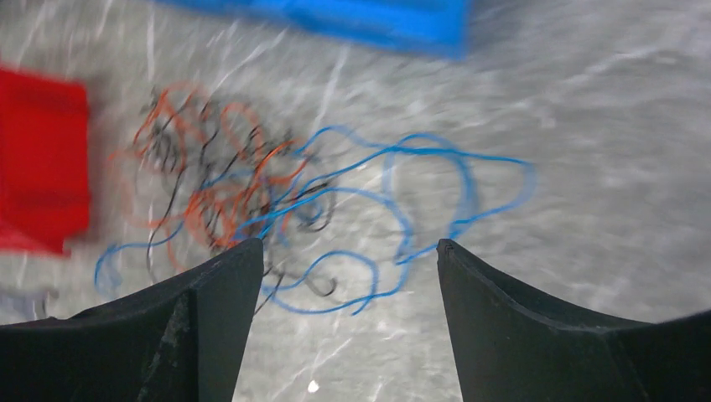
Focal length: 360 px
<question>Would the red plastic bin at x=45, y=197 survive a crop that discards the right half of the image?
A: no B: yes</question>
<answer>B: yes</answer>
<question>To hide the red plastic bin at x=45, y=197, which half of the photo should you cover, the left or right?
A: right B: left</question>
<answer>B: left</answer>
